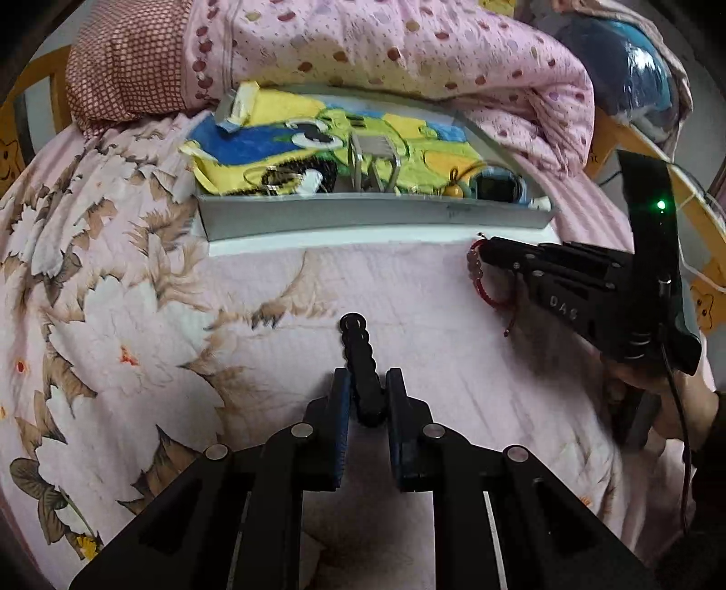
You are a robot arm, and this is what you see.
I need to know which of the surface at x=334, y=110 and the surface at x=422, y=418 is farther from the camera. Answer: The surface at x=334, y=110 is further away.
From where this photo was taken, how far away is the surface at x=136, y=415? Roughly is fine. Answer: Roughly 90mm from the viewpoint.
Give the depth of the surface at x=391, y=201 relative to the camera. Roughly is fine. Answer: I'd say 174mm.
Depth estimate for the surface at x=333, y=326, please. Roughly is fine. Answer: The camera is 141mm from the surface at x=333, y=326.
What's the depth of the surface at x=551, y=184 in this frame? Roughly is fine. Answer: Roughly 353mm from the viewpoint.
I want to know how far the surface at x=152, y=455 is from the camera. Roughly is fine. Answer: Roughly 83mm.
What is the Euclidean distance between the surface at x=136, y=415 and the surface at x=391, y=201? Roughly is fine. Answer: Around 191mm.
